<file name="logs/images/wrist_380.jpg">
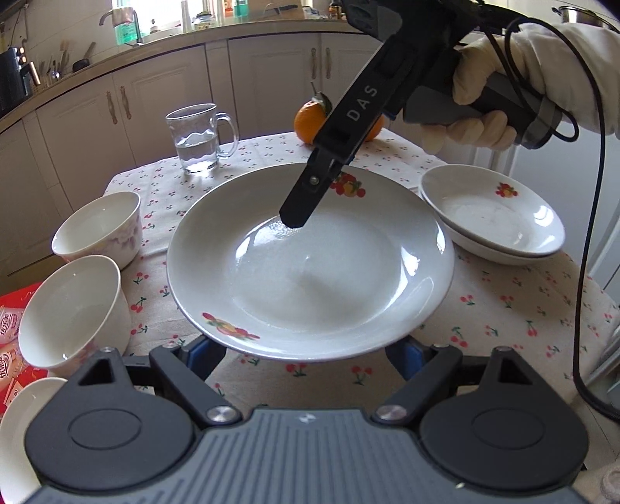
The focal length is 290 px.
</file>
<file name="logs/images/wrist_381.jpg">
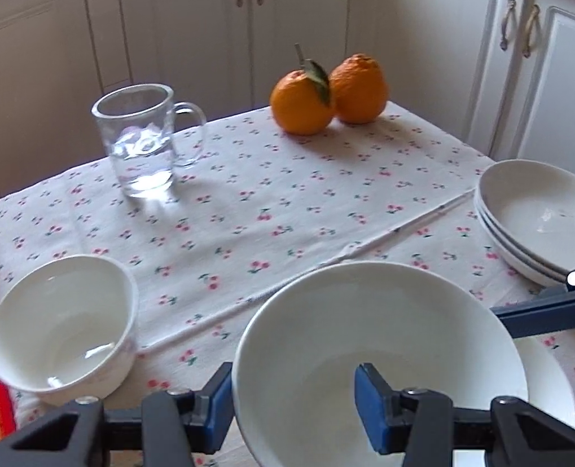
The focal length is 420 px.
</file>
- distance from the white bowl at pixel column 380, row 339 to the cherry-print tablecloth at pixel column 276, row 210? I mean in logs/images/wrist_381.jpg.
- 9.3 inches
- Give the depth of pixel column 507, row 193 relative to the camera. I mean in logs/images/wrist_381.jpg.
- 15.2 inches
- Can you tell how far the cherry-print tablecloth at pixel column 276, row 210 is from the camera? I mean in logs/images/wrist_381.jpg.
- 15.4 inches
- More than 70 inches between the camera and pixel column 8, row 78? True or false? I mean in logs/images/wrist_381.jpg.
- false
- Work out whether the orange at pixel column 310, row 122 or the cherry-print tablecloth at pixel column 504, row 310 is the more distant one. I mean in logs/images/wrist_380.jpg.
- the orange
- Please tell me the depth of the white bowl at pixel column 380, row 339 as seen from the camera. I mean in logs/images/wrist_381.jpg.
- 6.7 inches
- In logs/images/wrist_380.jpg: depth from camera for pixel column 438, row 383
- 2.8 inches
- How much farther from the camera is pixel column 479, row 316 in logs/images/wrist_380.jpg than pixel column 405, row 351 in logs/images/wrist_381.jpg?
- 1.2 inches
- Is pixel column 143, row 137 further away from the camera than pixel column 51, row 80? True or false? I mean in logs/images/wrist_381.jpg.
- false
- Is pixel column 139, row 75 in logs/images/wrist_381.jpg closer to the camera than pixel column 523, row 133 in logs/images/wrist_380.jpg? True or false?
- false
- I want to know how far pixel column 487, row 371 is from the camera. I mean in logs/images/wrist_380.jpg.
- 2.8 inches
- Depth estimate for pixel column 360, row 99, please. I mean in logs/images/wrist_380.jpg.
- 4.9 inches
